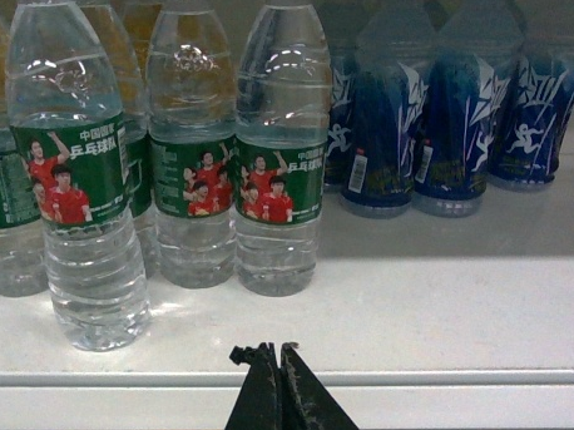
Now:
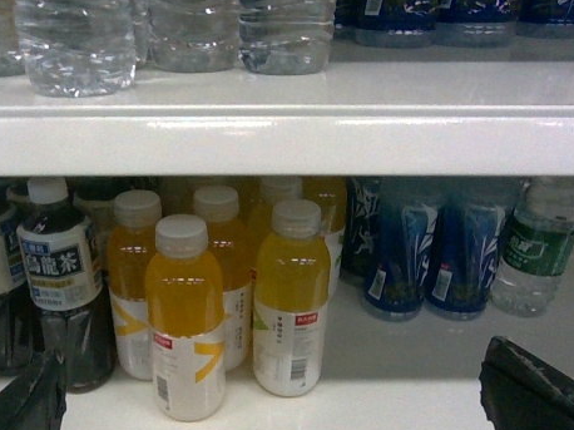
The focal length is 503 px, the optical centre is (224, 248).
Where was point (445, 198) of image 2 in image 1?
hidden
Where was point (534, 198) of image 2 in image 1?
hidden
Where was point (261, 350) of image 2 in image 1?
out of view
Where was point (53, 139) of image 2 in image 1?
[84, 401]
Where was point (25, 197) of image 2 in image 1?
hidden
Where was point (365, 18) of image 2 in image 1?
[348, 191]
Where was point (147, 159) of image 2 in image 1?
[161, 416]
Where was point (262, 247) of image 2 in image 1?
hidden
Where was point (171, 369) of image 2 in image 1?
out of view
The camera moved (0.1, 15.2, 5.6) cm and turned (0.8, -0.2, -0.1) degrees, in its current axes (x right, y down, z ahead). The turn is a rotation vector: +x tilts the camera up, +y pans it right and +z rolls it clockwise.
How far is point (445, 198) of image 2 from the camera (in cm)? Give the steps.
Match in image 1: hidden, so can't triangulate
Depth ≈ 52.4 cm
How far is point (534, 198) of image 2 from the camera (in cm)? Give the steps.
Match in image 1: hidden, so can't triangulate
Depth ≈ 54.1 cm
